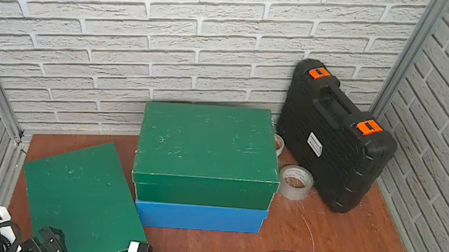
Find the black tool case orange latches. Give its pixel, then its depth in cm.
(314, 99), 99.3 cm
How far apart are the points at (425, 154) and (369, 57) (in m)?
0.315
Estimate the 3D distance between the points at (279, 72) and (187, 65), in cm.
27.8
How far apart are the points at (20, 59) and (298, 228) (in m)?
0.930
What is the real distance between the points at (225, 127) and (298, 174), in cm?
32.5
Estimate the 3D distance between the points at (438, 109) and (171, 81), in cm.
71.8
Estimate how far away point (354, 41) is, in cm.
101.5
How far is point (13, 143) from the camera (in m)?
1.268
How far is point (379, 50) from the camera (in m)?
1.034
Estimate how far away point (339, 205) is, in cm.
98.7
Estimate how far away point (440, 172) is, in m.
0.914
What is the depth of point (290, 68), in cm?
108.0
